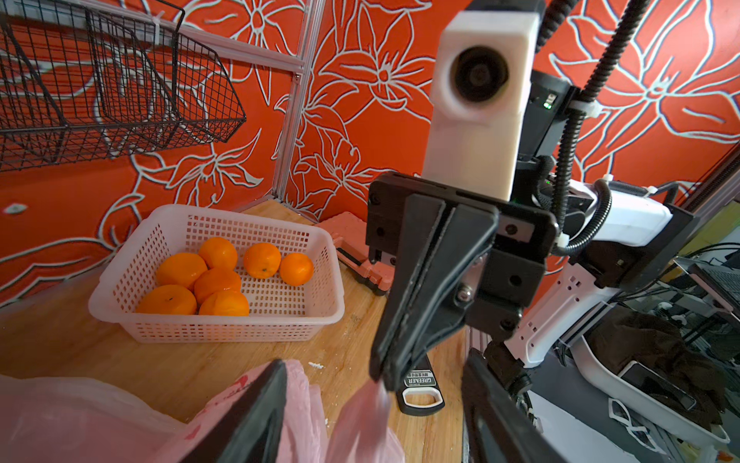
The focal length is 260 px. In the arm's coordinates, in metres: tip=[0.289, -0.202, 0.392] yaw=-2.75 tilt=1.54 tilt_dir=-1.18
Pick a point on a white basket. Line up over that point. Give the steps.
White basket: at (240, 332)
Where the gripper would land: (374, 370)
Error right in the picture: about -0.131 m
Error up in the picture: about 0.237 m
Picture right, in the arm's axes = (cos(yaw), sin(yaw)) = (cos(-2.75), sin(-2.75)) = (-0.924, -0.382)
Picture up, in the arm's axes = (-sin(yaw), cos(yaw)) = (0.382, -0.924)
Move = error right * picture right + error up * picture up = -0.131 * (-0.924, -0.382) + 0.237 * (0.382, -0.924) = (0.212, -0.169) m
Target = tip + move = (0.289, -0.202) + (0.212, -0.169) = (0.501, -0.371) m
Length of the move = sqrt(0.212^2 + (-0.169)^2) = 0.271 m
Lined up before moving (within 0.02 m)? 0.271 >= 0.02, so no
